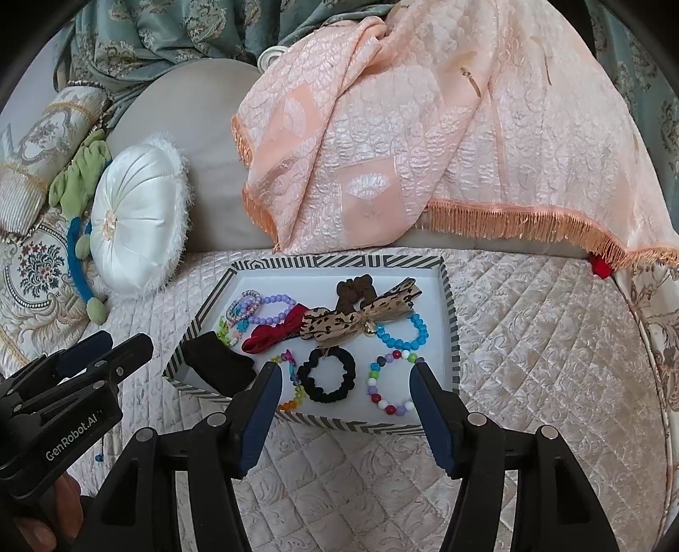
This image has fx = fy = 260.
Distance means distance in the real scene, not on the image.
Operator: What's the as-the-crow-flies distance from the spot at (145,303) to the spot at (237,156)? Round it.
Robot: 36 cm
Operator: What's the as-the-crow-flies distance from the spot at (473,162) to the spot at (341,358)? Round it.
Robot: 32 cm
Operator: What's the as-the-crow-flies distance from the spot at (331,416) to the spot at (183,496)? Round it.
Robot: 19 cm
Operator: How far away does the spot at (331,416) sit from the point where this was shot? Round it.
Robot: 24 cm
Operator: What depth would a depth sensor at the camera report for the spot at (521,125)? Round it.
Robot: 24 cm
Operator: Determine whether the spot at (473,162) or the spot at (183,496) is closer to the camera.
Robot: the spot at (183,496)
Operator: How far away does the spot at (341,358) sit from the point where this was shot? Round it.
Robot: 28 cm
